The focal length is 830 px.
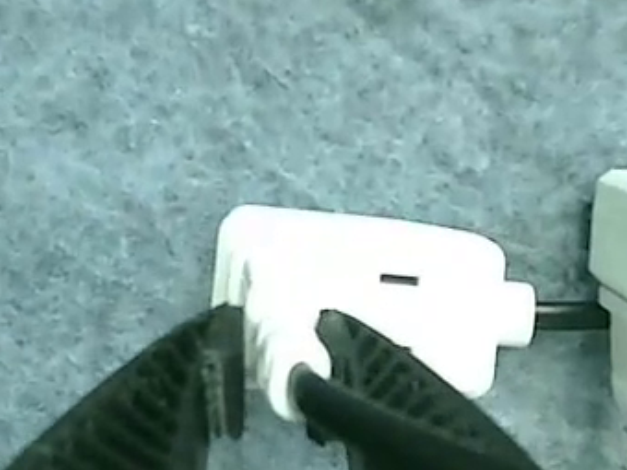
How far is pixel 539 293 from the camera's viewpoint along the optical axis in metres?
0.157

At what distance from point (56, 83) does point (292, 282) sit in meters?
0.058

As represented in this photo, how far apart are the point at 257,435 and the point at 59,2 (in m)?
0.089

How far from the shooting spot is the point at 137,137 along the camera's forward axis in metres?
0.152

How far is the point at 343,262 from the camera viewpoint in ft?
0.445

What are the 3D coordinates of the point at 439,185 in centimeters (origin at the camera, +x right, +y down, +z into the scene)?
(2.4, -0.9, 15.4)

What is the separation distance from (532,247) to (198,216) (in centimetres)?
6.3

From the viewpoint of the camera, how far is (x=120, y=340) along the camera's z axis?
161mm

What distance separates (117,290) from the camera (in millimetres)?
159

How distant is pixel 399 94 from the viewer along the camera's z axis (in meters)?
0.151

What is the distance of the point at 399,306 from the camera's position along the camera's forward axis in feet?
0.447

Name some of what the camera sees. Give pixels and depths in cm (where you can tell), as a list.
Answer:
- white socket block [404,282]: 13.9 cm
- small white plug [277,341]

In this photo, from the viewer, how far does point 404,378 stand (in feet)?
0.363

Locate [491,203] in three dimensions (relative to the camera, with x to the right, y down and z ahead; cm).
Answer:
(3.3, -0.6, 15.4)

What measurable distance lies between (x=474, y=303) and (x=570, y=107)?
0.138 feet
